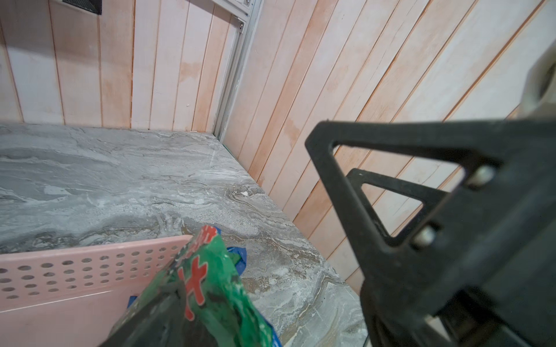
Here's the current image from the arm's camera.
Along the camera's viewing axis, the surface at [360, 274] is 47 centimetres out.
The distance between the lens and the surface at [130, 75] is 50 centimetres.
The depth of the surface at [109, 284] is 24 centimetres.
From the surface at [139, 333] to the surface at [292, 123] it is 55 centimetres.
